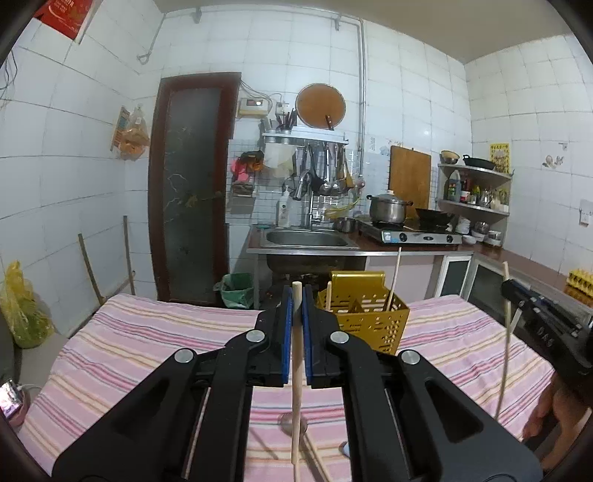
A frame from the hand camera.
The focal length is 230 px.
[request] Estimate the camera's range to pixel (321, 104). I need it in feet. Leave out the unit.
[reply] 4.8
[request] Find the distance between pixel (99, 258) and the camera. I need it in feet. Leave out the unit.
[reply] 3.7
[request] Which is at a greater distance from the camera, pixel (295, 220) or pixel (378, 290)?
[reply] pixel (295, 220)
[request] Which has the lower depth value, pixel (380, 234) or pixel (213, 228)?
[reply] pixel (380, 234)
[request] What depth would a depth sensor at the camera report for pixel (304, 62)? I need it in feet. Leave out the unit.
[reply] 4.5
